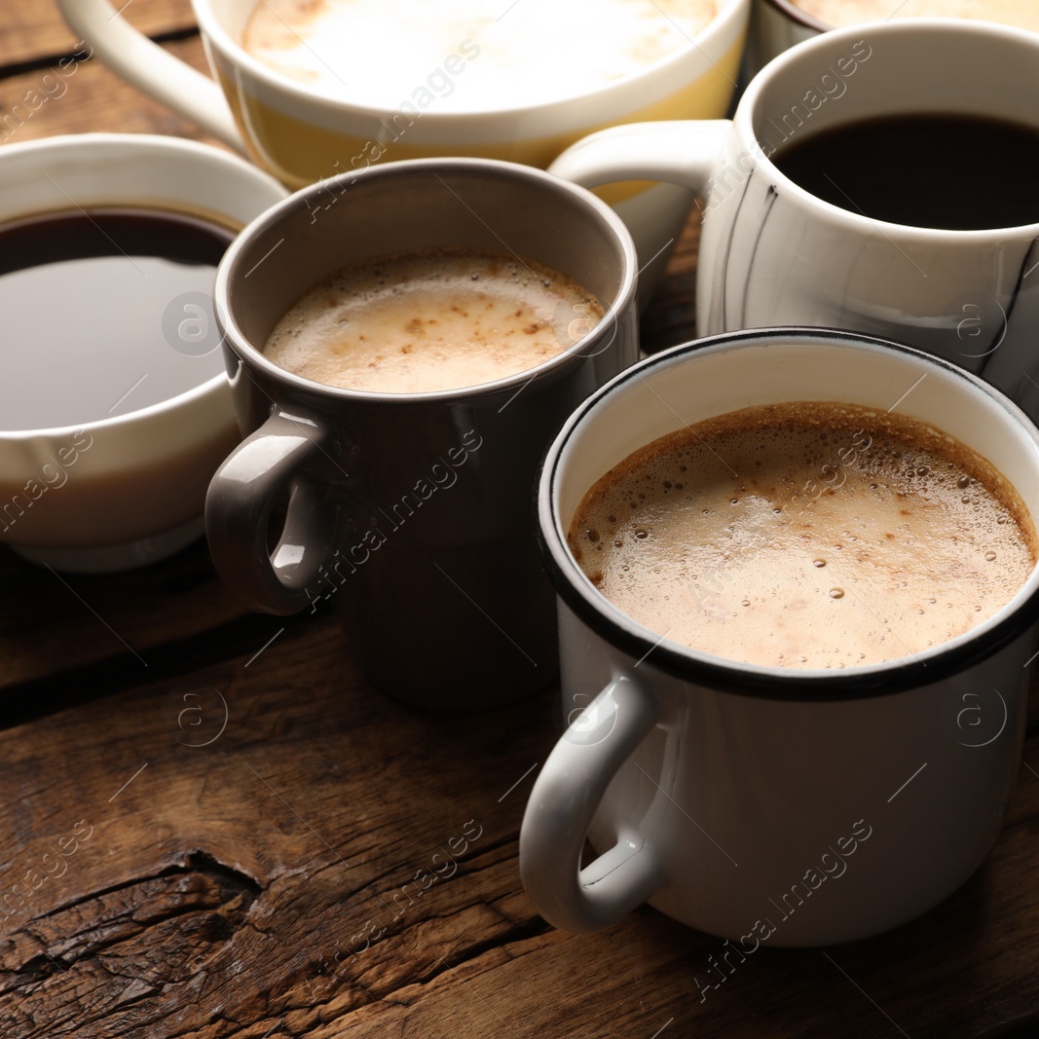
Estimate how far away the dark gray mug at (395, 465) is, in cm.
71.0
